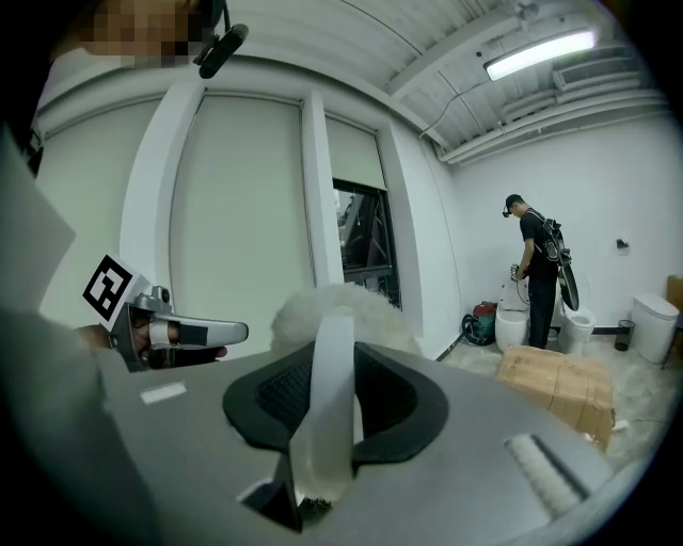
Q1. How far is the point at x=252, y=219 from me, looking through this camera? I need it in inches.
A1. 33.6 in

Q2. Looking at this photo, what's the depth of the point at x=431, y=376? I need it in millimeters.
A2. 61 mm

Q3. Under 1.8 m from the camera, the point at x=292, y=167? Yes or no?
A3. yes

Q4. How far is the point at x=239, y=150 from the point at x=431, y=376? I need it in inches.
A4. 51.5 in

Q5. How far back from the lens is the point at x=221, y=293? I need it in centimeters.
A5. 74.3 cm

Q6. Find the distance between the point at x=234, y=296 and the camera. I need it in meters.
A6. 0.777 m

